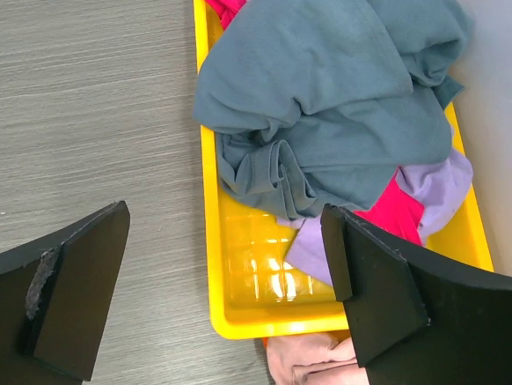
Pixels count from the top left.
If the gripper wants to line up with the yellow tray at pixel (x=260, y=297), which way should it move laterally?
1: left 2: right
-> 2
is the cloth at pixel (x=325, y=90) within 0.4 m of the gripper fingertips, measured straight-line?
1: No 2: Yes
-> 2
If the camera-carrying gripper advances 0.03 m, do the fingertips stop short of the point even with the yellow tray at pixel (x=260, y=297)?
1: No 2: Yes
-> 2
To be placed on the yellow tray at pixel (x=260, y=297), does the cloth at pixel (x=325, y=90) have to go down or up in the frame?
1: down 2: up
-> 1
